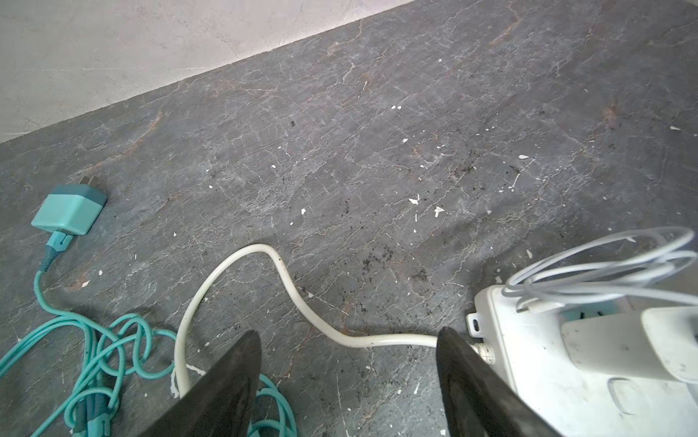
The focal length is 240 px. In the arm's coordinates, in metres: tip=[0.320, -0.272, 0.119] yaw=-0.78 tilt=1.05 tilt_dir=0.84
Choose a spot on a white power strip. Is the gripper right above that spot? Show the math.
White power strip: at (587, 404)
Where the gripper would land: (360, 361)
Gap right in the picture ~ 0.131 m
Gap up in the picture ~ -0.022 m
Picture right, in the arm's axes = (cos(yaw), sin(yaw)) = (cos(-0.78), sin(-0.78)) = (0.711, -0.703)
Picture up, in the arm's axes = (-sin(yaw), cos(yaw)) = (0.703, 0.711)
Move = gap right * picture right + gap up * picture up = 0.131 * (0.711, -0.703) + (-0.022) * (0.703, 0.711) = (0.078, -0.108) m
New position = tip + move = (0.320, -0.272) + (0.078, -0.108) = (0.398, -0.380) m
Distance to move = sqrt(0.078**2 + (-0.108)**2) = 0.133 m
Lined up (within 0.02 m)? 0.133 >= 0.02, so no
